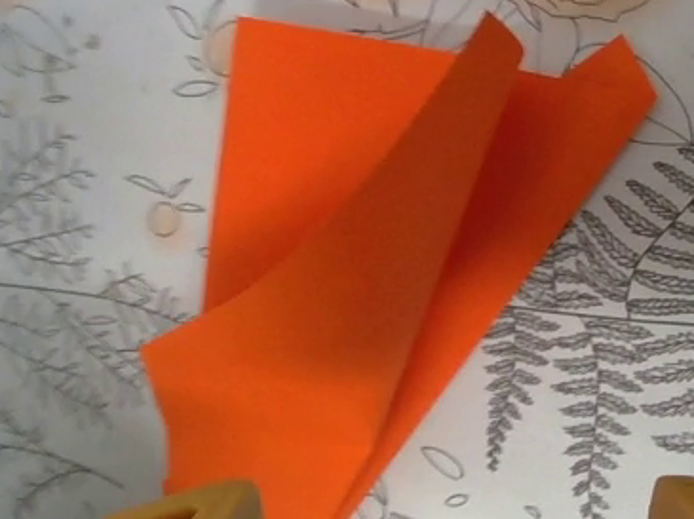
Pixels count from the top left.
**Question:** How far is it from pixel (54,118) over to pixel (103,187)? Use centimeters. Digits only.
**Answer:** 2.2

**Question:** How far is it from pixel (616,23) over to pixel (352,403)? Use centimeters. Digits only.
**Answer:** 8.7

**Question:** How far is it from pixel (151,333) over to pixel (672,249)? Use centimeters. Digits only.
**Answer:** 12.1

